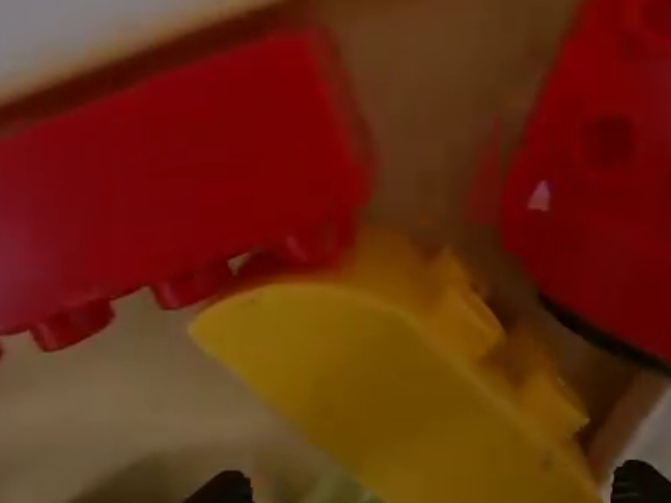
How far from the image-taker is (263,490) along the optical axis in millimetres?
121

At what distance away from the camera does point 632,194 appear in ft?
0.26

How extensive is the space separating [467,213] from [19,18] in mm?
71

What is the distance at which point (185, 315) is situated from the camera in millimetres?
113

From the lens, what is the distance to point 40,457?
0.412ft

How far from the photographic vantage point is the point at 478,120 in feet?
0.32

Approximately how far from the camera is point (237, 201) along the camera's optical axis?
0.07m

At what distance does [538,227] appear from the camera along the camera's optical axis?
85 mm

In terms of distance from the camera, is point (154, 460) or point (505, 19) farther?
point (154, 460)

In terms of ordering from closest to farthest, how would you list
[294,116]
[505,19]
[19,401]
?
1. [294,116]
2. [505,19]
3. [19,401]

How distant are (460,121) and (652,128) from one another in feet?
0.10

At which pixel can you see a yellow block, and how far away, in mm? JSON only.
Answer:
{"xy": [417, 426], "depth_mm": 78}

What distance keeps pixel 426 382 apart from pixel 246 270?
0.03m

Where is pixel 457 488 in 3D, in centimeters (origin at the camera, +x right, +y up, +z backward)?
(1.5, -2.9, -8.0)

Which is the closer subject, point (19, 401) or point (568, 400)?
point (568, 400)

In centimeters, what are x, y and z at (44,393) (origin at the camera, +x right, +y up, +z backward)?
(-4.9, -2.4, -12.2)

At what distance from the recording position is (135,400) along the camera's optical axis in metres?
0.12
